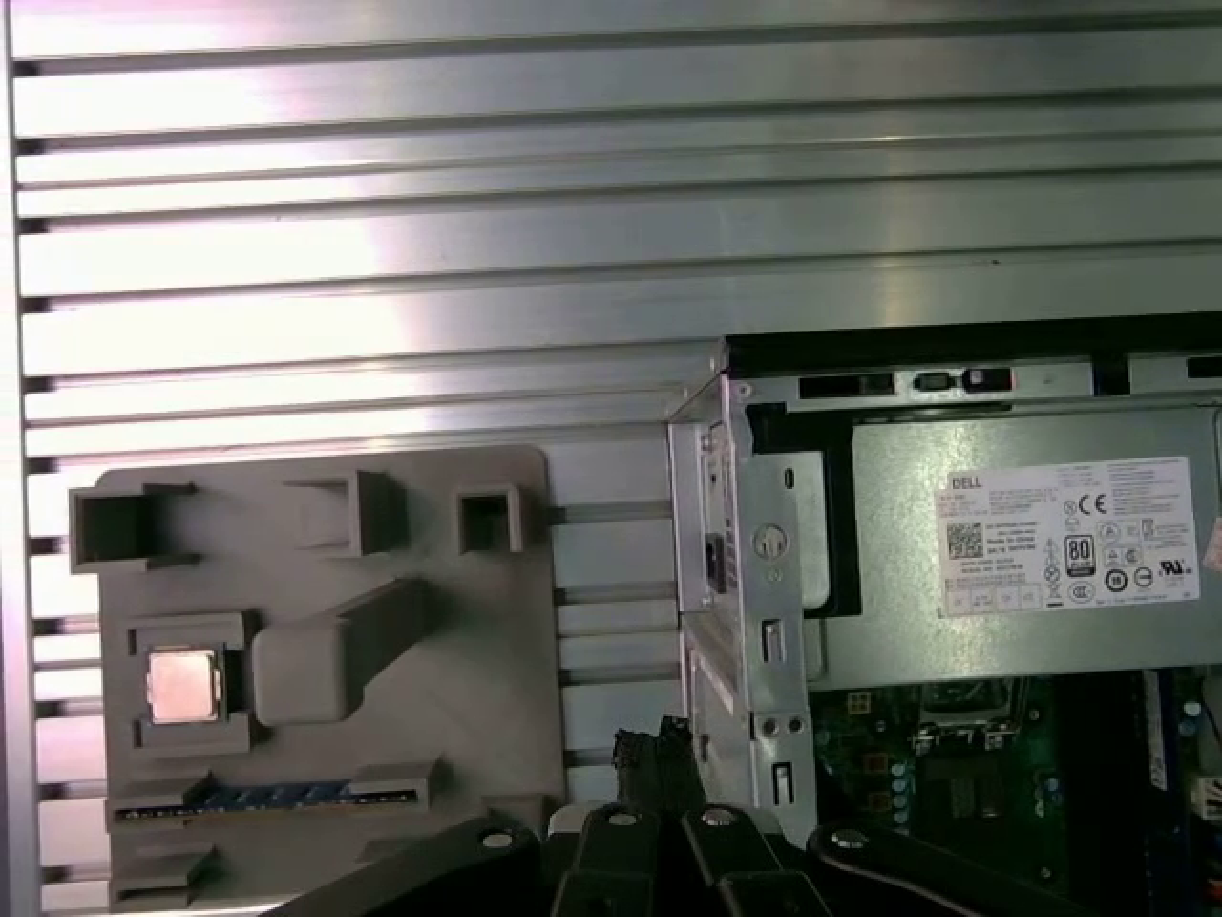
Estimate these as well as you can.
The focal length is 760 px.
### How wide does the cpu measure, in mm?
33

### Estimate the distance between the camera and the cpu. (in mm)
350

